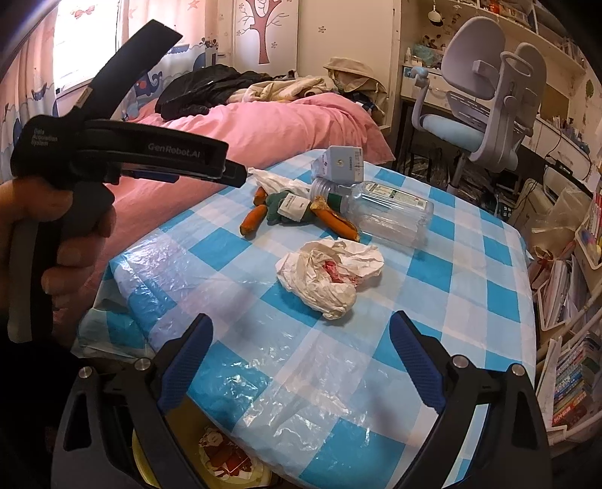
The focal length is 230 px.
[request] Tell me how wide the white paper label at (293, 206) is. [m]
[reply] 0.031 m
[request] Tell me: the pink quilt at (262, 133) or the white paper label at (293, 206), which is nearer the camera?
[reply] the white paper label
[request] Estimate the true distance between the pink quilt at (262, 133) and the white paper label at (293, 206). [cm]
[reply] 27.3 cm
